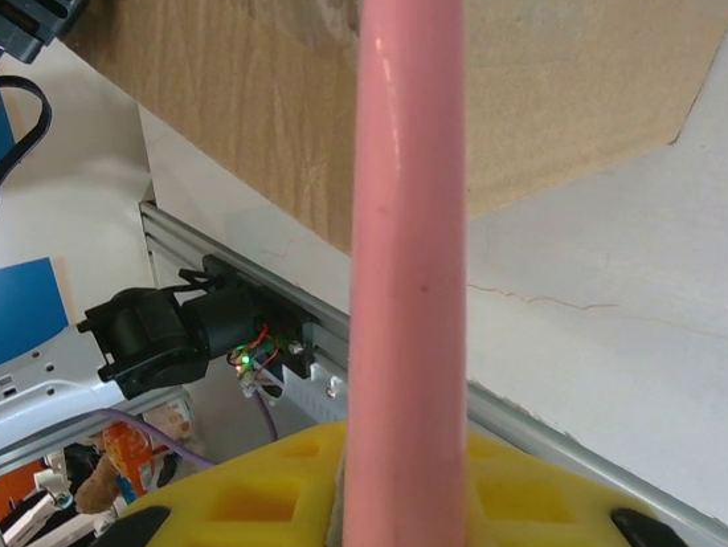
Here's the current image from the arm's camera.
the point at (290, 29)/the point at (278, 383) farther from lens: the point at (278, 383)
depth to the pink stick located at (409, 212): 5.6 cm
the point at (15, 183) camera range: 63.6 cm
the point at (320, 264) observed depth: 42.3 cm
